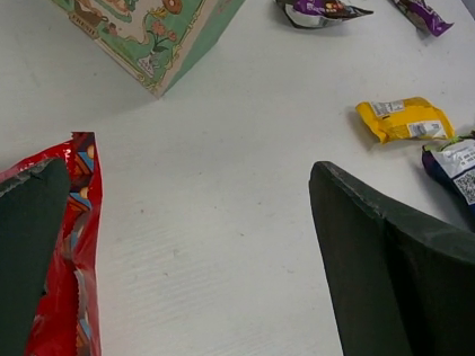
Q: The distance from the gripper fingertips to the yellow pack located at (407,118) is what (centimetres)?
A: I'd put it at 44.1 centimetres.
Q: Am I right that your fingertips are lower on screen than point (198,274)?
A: No.
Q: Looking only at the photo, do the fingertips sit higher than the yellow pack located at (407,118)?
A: No.
